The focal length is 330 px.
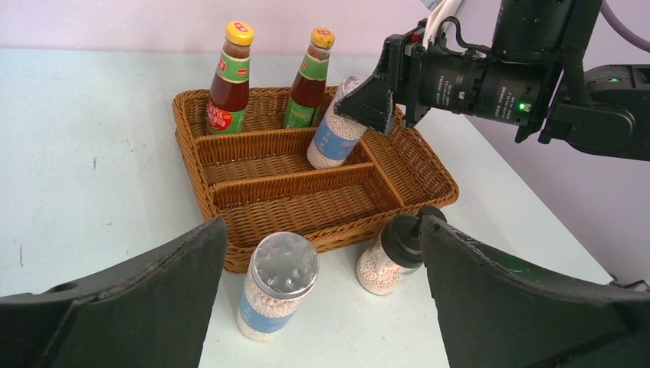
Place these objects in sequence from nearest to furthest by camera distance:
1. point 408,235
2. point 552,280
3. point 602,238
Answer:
point 552,280
point 408,235
point 602,238

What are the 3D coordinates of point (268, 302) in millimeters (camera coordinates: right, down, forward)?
(-49, 100, 280)

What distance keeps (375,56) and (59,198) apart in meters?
0.757

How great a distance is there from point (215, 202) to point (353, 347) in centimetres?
25.0

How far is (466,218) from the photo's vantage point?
59.6cm

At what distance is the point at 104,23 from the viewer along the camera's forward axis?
55.5 cm

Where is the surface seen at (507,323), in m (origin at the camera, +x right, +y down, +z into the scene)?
(0.044, 0.033, 0.079)

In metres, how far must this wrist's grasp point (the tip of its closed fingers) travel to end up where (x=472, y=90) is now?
0.238

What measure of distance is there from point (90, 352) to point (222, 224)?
82mm

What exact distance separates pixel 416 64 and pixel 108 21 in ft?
1.780

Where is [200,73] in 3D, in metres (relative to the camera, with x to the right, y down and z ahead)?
(-0.241, -0.212, 0.625)

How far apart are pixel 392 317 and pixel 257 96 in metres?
0.397

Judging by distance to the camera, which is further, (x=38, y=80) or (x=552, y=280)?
(x=38, y=80)

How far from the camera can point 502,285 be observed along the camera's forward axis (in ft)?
0.264

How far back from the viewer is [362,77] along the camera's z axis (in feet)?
1.387

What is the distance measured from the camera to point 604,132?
255mm

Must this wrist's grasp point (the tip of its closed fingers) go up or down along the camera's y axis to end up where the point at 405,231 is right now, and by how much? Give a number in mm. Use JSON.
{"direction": "down", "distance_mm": 37}

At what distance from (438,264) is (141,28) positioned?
2.203ft

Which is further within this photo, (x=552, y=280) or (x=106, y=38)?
(x=106, y=38)

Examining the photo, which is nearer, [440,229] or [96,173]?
[440,229]

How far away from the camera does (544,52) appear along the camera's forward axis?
26.2cm

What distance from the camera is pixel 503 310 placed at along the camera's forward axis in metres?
0.080

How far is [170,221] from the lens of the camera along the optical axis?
424mm

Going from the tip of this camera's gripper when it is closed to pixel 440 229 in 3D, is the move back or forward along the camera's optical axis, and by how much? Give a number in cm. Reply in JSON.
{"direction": "back", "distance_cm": 2.4}

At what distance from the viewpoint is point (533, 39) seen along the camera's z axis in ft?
0.846

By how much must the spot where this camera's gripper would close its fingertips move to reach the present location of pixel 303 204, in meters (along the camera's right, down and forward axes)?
(-0.034, 0.011, 0.346)

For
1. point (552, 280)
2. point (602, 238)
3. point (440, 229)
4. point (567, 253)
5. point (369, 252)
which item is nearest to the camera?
point (552, 280)
